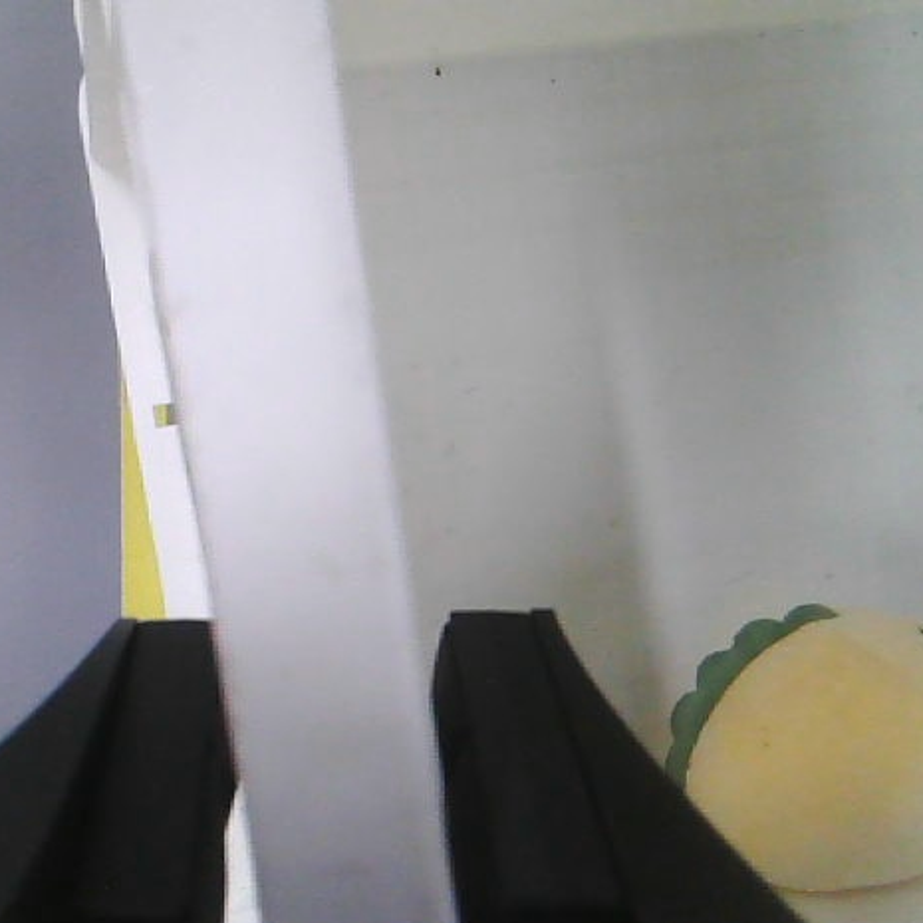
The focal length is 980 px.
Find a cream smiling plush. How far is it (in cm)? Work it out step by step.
Position in the image: (832, 739)
Edge pixels: (830, 610), (830, 890)
Size in the image = 890 − 610 = 280 px
Physical size ≈ 7.2 cm
Depth = focal length × physical size ÷ size in the image = 980 × 7.2 ÷ 280 = 25.2 cm
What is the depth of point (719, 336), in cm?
31.4
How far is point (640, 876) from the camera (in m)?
0.069
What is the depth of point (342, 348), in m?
0.072
